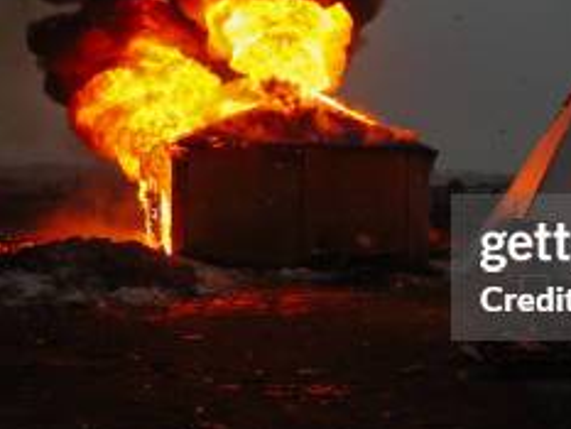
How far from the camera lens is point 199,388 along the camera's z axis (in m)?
11.2

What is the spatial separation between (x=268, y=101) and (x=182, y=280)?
763 cm

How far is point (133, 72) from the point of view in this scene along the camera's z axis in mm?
29339

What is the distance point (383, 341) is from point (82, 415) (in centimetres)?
560

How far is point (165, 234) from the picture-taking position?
26101 mm

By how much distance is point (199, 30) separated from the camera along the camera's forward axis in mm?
30424

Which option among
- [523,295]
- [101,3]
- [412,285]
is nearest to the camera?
[523,295]

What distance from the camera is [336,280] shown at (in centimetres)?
2313

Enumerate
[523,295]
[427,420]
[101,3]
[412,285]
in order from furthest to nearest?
[101,3], [412,285], [523,295], [427,420]

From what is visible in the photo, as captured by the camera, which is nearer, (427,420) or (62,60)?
(427,420)

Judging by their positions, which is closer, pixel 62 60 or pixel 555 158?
pixel 555 158

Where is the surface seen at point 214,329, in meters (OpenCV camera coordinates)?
(-1.10, 1.76, 15.49)

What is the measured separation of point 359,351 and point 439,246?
16.0 meters

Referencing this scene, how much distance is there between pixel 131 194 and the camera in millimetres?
46049

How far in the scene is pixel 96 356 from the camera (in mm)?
13181

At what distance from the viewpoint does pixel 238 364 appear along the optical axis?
501 inches

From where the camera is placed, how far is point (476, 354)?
39.1 feet

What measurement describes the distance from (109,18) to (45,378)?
67.3ft

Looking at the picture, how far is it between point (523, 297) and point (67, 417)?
29.5ft

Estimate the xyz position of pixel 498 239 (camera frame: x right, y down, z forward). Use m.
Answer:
(4.21, 0.47, 19.22)

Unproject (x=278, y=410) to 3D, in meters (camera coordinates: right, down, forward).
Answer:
(-0.07, 1.98, 10.22)

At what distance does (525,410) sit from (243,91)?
18.3m
